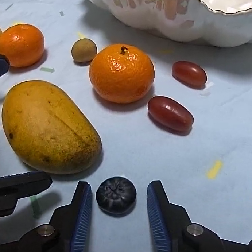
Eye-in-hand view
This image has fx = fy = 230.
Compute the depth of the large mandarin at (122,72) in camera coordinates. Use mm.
About 145 millimeters
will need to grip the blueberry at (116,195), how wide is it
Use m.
About 0.022 meters
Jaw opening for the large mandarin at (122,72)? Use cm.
About 4.7 centimeters
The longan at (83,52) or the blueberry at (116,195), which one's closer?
The blueberry
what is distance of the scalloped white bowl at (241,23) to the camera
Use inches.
About 5.6 inches
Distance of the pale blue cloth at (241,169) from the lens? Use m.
About 0.132 meters
